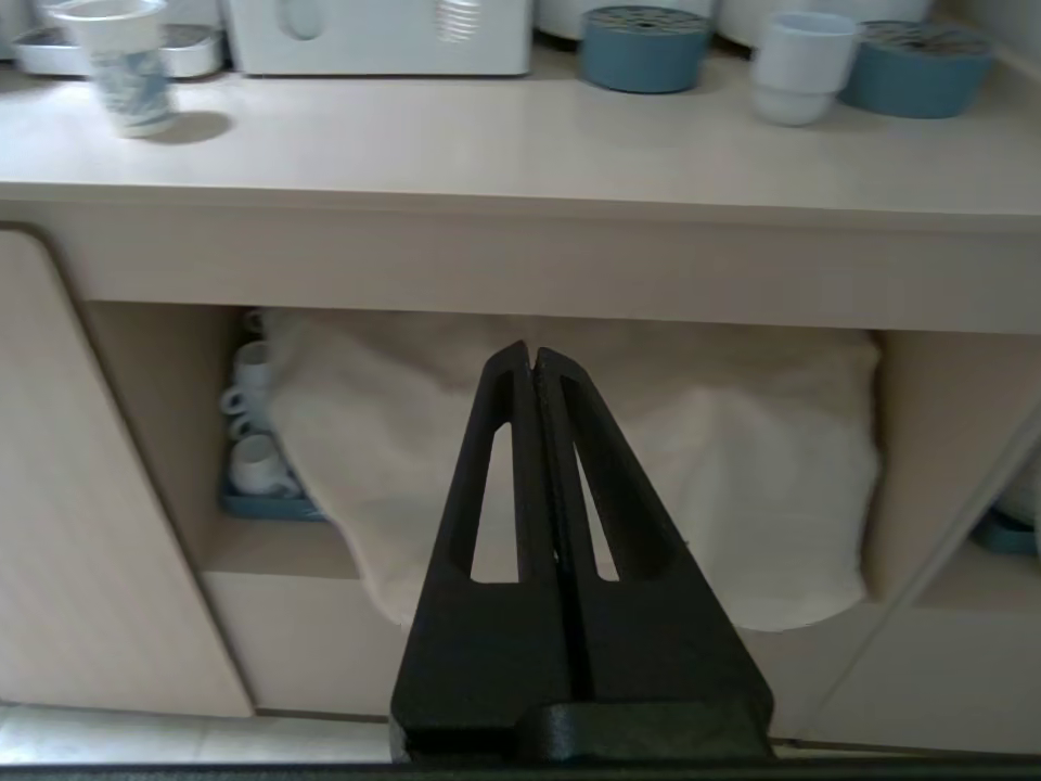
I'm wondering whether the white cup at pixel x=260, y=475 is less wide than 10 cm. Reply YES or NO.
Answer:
YES
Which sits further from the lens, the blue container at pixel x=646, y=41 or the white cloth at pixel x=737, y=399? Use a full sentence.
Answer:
Given the white cloth at pixel x=737, y=399 and the blue container at pixel x=646, y=41, the farther one from the lens is the white cloth.
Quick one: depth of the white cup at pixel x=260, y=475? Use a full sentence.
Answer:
The white cup at pixel x=260, y=475 has a depth from the camera of 85.9 cm.
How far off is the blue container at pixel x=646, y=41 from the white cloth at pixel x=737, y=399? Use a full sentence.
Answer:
The blue container at pixel x=646, y=41 lies at a distance from the white cloth at pixel x=737, y=399 of about 36.6 cm.
